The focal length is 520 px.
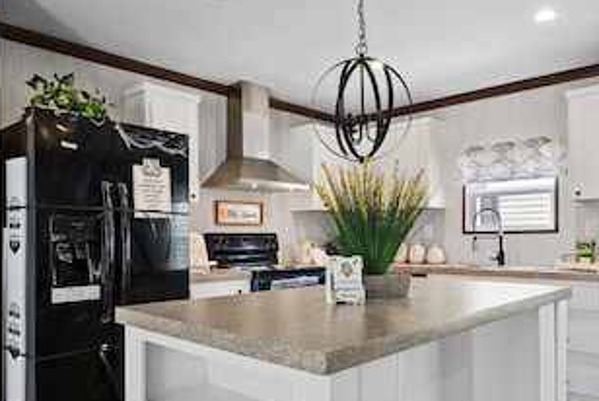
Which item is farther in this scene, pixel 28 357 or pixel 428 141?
pixel 428 141

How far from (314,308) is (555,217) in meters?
3.27

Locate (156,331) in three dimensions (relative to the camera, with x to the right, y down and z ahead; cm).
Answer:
(-41, 38, 150)

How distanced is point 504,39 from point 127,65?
2.63m

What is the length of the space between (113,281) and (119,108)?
5.33 feet

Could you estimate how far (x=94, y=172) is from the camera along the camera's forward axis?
2722mm

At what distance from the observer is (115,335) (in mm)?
2734

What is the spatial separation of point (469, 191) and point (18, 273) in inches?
146

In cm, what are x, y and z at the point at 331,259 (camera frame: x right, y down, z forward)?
(11, 20, 172)

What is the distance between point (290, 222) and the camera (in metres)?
5.05

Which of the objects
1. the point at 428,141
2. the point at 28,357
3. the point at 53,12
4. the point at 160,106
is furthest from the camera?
the point at 428,141

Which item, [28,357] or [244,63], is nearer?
[28,357]

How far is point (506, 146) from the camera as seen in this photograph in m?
4.41

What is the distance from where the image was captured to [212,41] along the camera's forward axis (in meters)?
3.53

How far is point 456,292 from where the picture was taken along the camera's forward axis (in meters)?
1.97

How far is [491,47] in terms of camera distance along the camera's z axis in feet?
11.8

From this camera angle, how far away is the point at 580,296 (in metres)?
3.32

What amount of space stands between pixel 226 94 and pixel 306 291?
284 cm

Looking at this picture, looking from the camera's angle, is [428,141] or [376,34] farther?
[428,141]

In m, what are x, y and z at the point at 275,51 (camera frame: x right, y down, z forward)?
(-0.16, -1.02, 3.71)

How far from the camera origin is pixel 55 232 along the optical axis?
8.37 feet

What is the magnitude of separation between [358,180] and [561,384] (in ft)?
4.65

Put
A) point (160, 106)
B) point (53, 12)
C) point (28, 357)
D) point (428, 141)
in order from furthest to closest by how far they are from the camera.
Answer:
point (428, 141)
point (160, 106)
point (53, 12)
point (28, 357)
